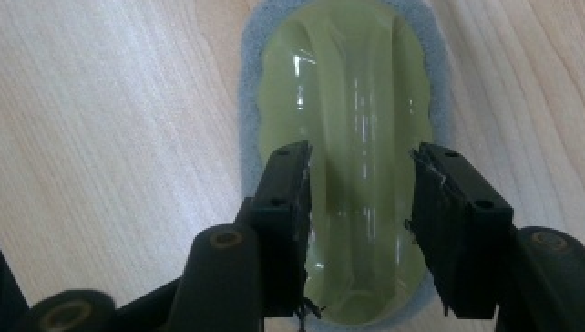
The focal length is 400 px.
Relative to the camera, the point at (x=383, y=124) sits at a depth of 4.6 inches.
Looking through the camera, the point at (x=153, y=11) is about 6.5 inches away.
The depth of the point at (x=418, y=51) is 5.4 inches.
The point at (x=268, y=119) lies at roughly 5.6 inches from the camera.
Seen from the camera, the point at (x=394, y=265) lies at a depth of 5.2 inches.
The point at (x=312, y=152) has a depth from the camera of 5.0 inches.
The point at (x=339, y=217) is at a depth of 4.9 inches.
